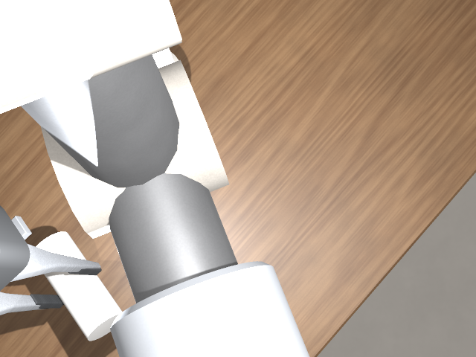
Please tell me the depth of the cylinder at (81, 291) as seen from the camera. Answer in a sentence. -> The cylinder at (81, 291) lies at roughly 21.6 inches from the camera.
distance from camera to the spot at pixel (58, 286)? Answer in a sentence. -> In this image, the depth of the spot at pixel (58, 286) is roughly 21.8 inches.
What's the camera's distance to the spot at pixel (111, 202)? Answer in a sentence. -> The distance from the camera to the spot at pixel (111, 202) is 13.1 inches.
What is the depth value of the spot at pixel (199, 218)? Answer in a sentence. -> Along the camera's viewing axis, the spot at pixel (199, 218) is 12.9 inches out.
